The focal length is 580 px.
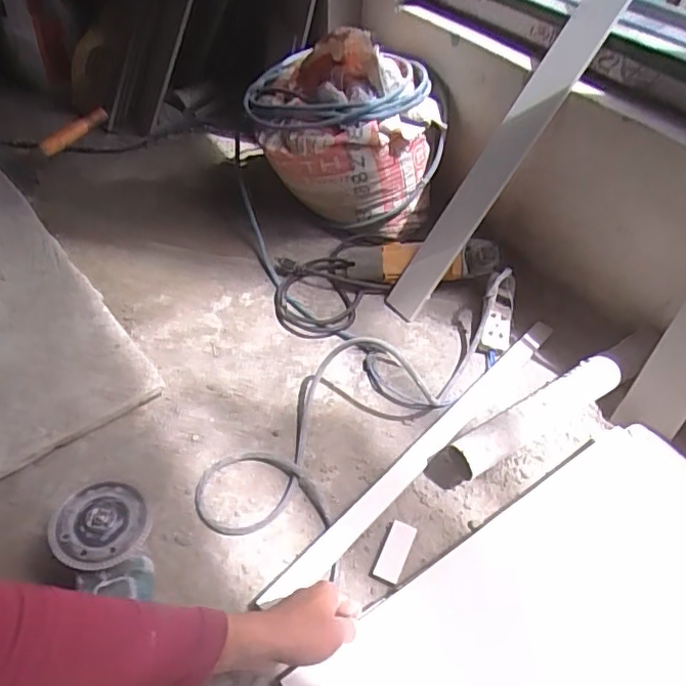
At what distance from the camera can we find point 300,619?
48.9 cm

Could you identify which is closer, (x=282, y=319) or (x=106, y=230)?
(x=282, y=319)

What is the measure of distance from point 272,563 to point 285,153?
57.5 cm

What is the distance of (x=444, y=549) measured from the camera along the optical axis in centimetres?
67.5

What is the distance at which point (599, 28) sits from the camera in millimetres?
742

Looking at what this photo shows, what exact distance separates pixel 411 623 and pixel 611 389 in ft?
1.36

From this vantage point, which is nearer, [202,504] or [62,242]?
[202,504]

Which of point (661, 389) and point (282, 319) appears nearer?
point (661, 389)

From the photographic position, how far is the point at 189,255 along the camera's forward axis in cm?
99.5

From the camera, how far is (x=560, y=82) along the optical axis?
0.79 meters

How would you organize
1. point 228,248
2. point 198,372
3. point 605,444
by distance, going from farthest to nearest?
point 228,248 → point 198,372 → point 605,444

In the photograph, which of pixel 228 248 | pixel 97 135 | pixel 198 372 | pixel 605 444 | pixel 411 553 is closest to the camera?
pixel 411 553

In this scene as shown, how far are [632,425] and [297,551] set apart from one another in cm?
46.0

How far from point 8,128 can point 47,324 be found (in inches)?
19.47

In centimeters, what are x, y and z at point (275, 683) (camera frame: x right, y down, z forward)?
(-6.7, 33.9, 58.0)

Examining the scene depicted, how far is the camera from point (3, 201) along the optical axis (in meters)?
1.01

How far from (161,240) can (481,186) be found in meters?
0.54

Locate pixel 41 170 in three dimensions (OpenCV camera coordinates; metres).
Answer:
(-0.542, -0.310, 1.048)

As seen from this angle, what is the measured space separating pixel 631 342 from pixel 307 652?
1.996ft

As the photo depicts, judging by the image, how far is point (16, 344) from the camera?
81.3cm

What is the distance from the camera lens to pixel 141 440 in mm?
768

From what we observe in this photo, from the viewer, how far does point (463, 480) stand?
28.63 inches

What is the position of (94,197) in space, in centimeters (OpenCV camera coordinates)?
(-44.8, -26.3, 105.2)
